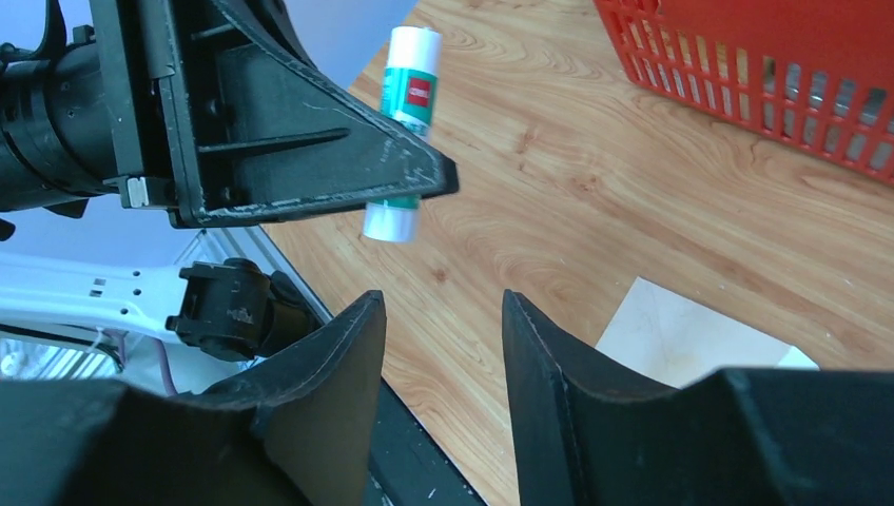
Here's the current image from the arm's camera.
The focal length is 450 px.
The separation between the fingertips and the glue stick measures 0.085m.
